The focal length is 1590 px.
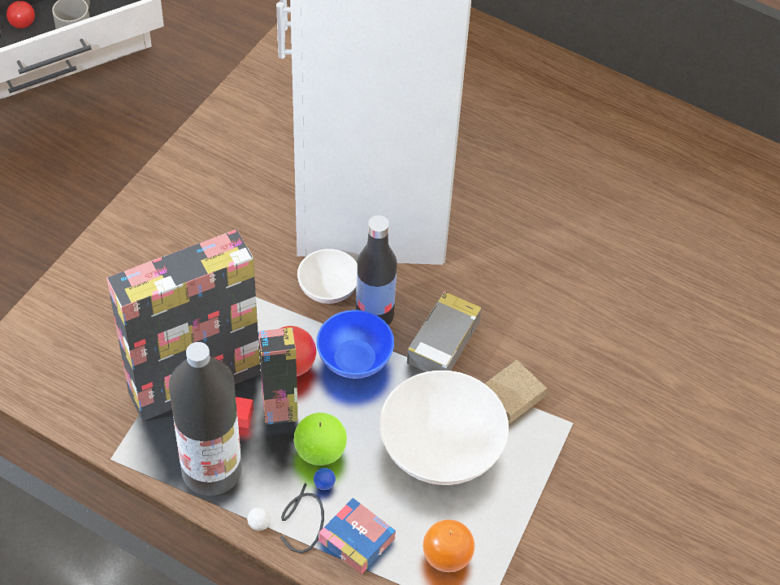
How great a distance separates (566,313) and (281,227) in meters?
0.484

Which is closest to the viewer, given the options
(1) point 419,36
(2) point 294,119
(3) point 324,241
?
(1) point 419,36

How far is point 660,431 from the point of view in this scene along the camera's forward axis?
2.400 m

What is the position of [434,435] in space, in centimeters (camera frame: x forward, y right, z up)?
(237.5, 6.6, -21.4)

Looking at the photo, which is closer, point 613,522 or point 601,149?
point 613,522

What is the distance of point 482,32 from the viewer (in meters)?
2.877

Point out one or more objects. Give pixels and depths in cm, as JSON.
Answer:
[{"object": "bowl", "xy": [355, 344], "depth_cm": 246.7}, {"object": "ball", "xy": [324, 478], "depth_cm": 229.7}]

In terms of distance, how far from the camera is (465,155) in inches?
106.54

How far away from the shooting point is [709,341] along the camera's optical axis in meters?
2.498

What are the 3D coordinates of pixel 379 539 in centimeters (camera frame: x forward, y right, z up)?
(224.7, -1.4, -34.9)

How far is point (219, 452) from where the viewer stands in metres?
2.218

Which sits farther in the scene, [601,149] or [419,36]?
[601,149]

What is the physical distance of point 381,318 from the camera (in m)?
2.445

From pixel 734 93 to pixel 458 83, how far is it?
697mm

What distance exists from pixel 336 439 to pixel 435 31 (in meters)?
0.601

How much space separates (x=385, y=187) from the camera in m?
2.414

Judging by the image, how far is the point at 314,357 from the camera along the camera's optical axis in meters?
2.405

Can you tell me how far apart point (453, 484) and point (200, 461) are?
376 mm
